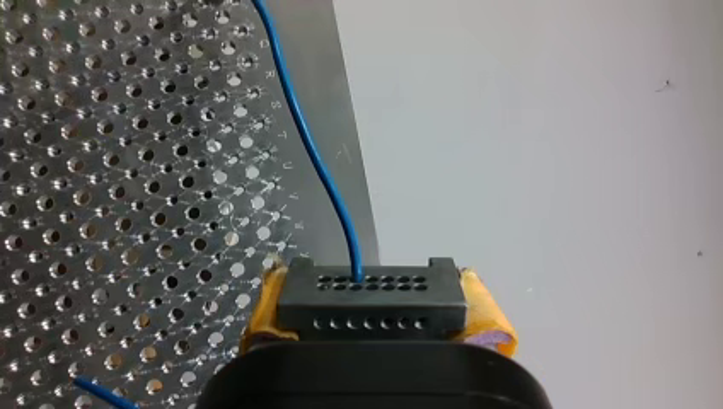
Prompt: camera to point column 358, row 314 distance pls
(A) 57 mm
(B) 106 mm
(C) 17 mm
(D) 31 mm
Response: B

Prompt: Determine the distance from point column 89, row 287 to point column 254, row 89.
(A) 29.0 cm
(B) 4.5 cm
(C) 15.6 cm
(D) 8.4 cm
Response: C

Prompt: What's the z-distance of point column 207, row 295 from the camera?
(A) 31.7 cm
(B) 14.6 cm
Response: A

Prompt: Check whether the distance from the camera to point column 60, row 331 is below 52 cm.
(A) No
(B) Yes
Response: B

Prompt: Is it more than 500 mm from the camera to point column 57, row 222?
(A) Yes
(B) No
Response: B

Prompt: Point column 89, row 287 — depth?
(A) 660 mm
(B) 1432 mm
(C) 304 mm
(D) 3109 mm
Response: C

